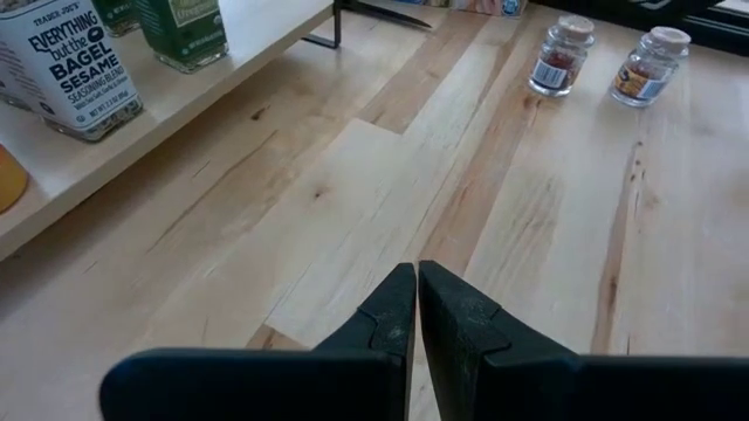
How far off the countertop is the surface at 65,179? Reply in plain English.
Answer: It's 1.7 inches up.
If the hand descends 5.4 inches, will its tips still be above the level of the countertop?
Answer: no
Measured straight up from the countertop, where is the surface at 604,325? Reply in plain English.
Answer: Its height is 0.0 inches.
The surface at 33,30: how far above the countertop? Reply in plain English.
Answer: It's 4.3 inches up.
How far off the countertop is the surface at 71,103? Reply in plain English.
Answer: It's 2.8 inches up.
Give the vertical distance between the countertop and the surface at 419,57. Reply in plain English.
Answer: It's 0.0 inches up.
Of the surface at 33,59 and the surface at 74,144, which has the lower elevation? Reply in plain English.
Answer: It's the surface at 74,144.
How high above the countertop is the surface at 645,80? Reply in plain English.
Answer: Its height is 1.0 inches.
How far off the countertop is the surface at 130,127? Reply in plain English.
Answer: It's 1.7 inches up.
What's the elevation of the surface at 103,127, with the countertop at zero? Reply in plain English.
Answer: It's 2.0 inches up.
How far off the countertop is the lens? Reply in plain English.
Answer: The camera is at 7.9 inches.
